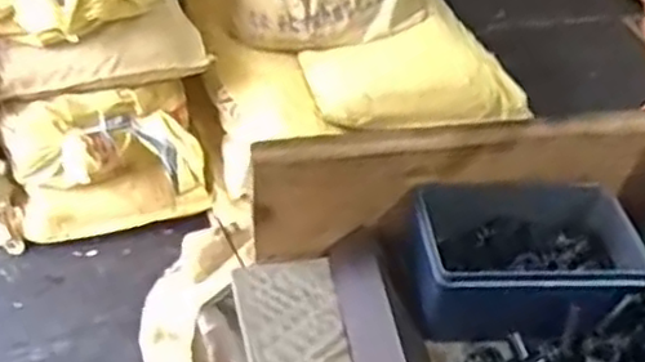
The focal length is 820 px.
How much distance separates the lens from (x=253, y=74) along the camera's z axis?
193.9cm

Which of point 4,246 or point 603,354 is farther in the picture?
point 4,246

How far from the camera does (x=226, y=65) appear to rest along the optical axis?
6.455 ft

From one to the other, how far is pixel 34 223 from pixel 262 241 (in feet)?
4.373

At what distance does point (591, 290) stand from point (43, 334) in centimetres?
131.9

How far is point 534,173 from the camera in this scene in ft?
1.984

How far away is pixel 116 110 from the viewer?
67.55 inches

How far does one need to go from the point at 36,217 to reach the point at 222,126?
1.567 feet

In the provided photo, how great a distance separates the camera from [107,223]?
1.808 metres

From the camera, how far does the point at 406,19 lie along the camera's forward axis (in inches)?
75.95

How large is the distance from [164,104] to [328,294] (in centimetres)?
127.3

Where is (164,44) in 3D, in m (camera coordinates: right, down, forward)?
(-0.326, -0.282, 1.692)

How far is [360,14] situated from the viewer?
1.895m

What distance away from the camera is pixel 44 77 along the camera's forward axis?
5.436 feet

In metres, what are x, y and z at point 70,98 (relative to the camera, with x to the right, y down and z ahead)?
(-0.521, -0.171, 1.689)

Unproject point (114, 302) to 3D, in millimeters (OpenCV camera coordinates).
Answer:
(-428, 249, 1674)

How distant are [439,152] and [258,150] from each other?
0.126 meters

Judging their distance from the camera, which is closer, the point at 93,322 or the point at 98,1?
the point at 98,1

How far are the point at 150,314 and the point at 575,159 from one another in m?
0.525

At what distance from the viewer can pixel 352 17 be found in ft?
6.202

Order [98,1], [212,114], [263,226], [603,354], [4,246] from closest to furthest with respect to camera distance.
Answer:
[603,354], [263,226], [98,1], [4,246], [212,114]

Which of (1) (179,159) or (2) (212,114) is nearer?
(1) (179,159)

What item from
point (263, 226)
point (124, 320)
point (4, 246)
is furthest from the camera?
point (4, 246)
